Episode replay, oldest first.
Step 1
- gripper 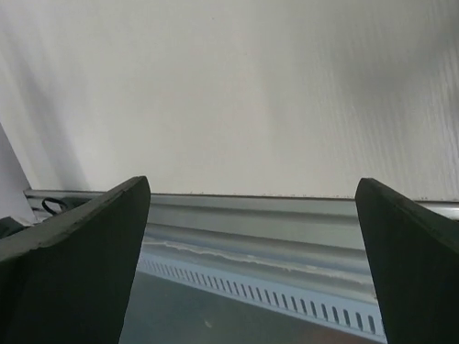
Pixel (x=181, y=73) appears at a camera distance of 0.332 m.
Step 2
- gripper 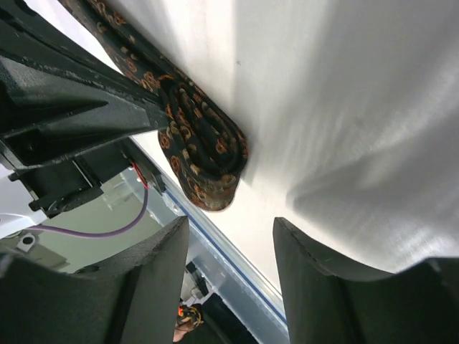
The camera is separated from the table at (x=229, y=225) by 0.292 m.
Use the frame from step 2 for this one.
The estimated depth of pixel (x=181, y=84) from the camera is 0.157 m.
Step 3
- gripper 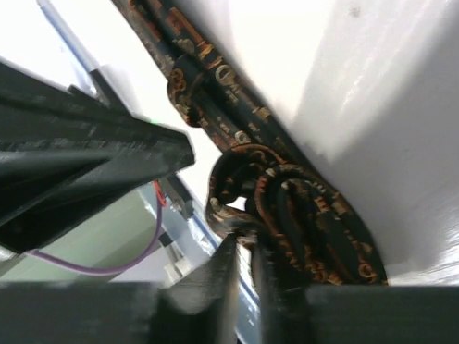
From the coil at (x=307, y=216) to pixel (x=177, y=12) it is 0.099 m.
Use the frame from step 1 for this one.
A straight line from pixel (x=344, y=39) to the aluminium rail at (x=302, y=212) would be 0.131 m long.
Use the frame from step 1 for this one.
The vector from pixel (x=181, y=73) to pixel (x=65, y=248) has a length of 0.266 m.
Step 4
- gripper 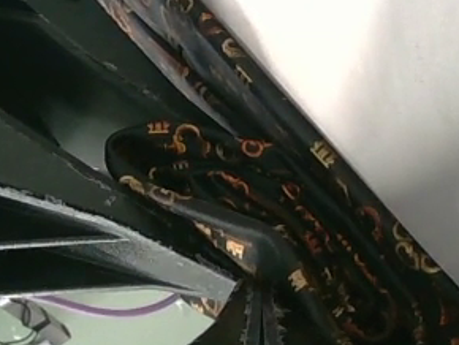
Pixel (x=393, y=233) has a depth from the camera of 0.126 m.
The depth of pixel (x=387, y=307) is 0.123 m.
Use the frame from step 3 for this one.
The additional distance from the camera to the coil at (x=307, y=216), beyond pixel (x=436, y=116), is 0.044 m.
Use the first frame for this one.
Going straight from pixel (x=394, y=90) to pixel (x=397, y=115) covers 0.016 m.
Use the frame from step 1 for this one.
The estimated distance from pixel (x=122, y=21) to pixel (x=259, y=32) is 0.158 m.
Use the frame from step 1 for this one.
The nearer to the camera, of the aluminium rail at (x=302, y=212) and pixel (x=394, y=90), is pixel (x=394, y=90).
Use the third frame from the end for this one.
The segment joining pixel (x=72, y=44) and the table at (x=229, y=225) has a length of 0.210 m.
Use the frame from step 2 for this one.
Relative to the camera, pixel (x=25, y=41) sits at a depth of 0.119 m.
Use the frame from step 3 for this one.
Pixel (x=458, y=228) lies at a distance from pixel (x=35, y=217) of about 0.149 m.
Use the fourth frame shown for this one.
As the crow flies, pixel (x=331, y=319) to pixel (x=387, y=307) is 0.012 m.
